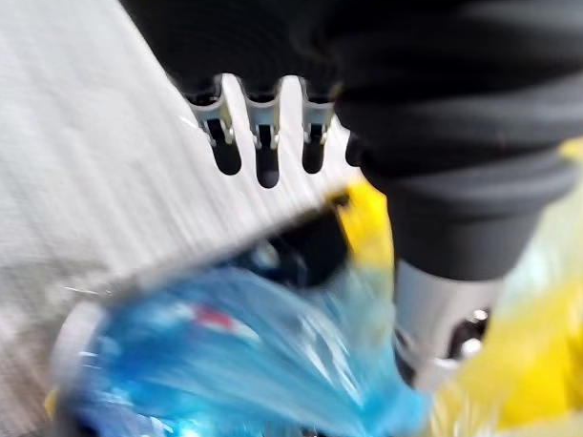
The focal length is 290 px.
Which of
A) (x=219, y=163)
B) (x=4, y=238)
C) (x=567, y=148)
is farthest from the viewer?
(x=4, y=238)

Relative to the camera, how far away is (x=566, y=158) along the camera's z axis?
48mm

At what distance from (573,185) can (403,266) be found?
0.04m

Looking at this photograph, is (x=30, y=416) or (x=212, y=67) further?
(x=30, y=416)

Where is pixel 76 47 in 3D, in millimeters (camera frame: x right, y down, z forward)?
(-378, -301, 523)

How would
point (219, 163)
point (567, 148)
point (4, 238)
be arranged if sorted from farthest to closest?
point (4, 238) > point (567, 148) > point (219, 163)

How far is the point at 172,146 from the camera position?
0.56 metres

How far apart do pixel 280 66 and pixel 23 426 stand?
564 millimetres

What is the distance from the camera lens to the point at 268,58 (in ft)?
0.21

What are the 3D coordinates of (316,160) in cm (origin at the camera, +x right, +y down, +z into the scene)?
(1.8, -4.3, 21.4)

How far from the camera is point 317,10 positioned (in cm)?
4.6

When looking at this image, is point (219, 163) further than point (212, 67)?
Yes

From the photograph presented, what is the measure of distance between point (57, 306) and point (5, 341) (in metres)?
0.07

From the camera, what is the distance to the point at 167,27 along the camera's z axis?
0.06 meters

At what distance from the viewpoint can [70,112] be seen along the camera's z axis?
0.50m

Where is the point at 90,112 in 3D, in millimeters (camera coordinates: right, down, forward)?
(-352, -185, 517)

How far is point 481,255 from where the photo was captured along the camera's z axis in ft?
0.19

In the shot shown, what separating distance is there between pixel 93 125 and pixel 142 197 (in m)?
0.14

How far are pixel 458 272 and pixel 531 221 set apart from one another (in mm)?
18

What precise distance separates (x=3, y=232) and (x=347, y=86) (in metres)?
0.55

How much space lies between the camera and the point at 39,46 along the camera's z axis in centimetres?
48.5

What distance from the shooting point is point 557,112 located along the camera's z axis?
0.04m

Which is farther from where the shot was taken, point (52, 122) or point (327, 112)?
point (52, 122)
